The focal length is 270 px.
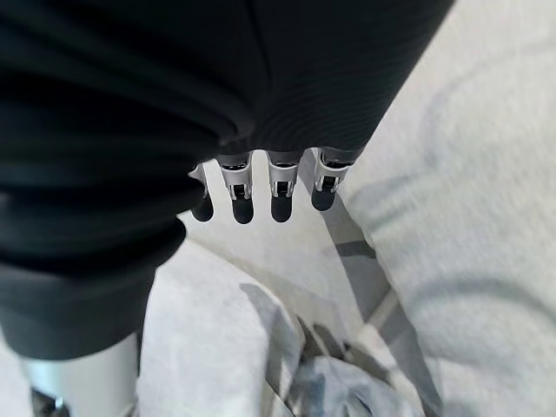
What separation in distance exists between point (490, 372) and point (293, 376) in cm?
13.4

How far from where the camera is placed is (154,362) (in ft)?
0.720

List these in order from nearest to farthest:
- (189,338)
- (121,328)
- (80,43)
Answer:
(80,43) → (121,328) → (189,338)

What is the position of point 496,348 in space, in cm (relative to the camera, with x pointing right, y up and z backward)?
(14.5, -8.0, -17.1)

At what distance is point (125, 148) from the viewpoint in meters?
0.052

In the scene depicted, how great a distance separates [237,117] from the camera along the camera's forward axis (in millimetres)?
70

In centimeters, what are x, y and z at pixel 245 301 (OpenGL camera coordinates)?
(-1.6, -6.5, -22.1)

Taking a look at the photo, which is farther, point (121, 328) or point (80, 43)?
point (121, 328)

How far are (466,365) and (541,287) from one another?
0.227 feet

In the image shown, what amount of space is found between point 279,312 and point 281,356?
0.037m

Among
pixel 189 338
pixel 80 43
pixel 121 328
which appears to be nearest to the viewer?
pixel 80 43

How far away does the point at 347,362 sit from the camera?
8.78 inches

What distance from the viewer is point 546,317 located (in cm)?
15.7

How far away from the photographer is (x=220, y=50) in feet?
0.174

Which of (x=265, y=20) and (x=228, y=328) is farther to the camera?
(x=228, y=328)

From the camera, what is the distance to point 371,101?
75 mm

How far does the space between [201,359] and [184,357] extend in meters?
0.013

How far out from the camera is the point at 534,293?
0.525ft

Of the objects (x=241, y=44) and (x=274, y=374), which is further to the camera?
(x=274, y=374)

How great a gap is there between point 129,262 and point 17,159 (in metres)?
0.027

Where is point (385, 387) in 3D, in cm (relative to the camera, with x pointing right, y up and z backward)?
(9.2, -12.6, -20.9)

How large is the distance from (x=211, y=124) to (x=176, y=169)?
14 millimetres

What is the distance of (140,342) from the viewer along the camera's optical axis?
0.256 ft
